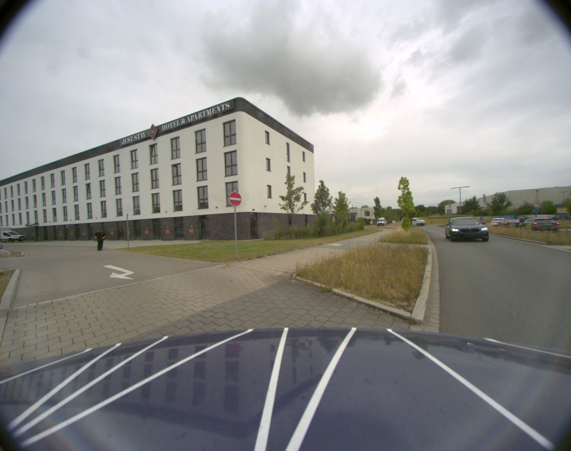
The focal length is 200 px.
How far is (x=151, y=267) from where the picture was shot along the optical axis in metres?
8.27

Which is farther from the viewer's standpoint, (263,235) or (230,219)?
(230,219)

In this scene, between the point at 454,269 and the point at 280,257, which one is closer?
the point at 454,269

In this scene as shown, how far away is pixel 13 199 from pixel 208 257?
6882 centimetres

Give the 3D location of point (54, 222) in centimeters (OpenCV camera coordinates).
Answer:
(-4393, -92, 3792)

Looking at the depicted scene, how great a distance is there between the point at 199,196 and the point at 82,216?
26251mm

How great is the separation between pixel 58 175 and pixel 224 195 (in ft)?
127

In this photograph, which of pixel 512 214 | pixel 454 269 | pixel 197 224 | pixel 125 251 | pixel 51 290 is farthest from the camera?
pixel 512 214

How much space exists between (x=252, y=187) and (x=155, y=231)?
1384cm

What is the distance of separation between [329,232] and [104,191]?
3468 cm

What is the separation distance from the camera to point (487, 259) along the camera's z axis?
796cm

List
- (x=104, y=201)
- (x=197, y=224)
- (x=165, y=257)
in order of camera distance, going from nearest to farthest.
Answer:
(x=165, y=257) < (x=197, y=224) < (x=104, y=201)

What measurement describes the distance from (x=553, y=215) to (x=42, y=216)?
124 m

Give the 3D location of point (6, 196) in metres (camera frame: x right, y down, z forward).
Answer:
(-66.62, -7.38, 47.73)

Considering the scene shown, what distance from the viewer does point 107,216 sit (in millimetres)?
30455

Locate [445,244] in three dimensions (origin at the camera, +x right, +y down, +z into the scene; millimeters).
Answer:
(10705, 1130, 13462)

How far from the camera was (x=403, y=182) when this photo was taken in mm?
20446

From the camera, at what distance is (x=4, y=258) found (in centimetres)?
1402

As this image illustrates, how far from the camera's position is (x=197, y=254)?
1160cm

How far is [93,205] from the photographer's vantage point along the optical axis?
32.0 m

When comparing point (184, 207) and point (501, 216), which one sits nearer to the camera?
point (184, 207)

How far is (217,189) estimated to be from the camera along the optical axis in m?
21.7

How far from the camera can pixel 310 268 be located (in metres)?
6.97
